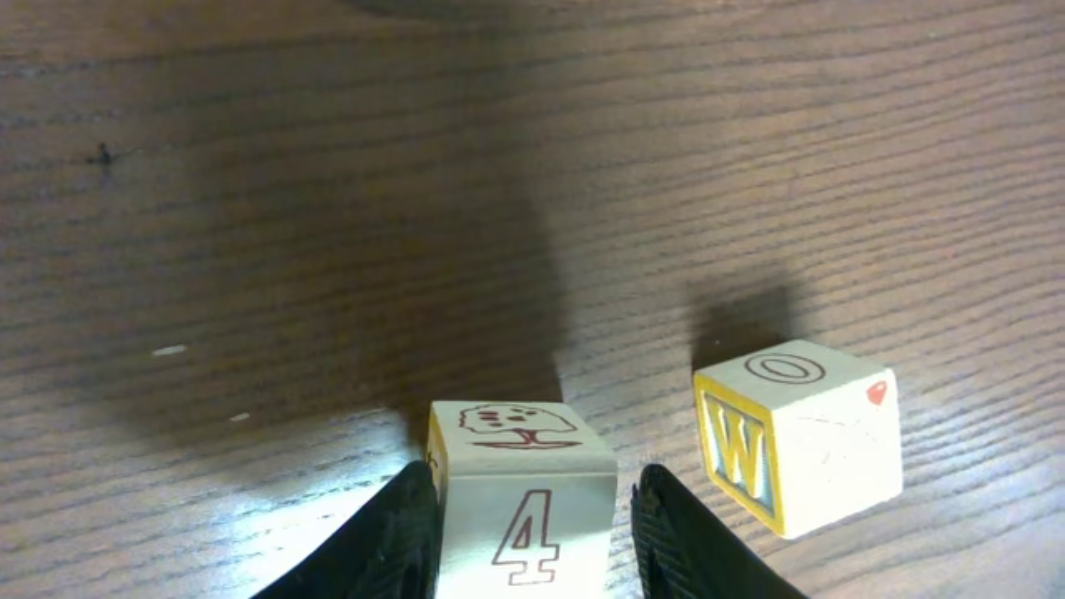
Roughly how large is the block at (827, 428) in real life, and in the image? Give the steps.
Actual size ≈ 4.4 cm
Opposite edges: (705, 466), (898, 406)
Apparent size = √((898 - 705)² + (466 - 406)²) = 202 px
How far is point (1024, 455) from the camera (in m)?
0.17
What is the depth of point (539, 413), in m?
0.11
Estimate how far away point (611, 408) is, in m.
0.13
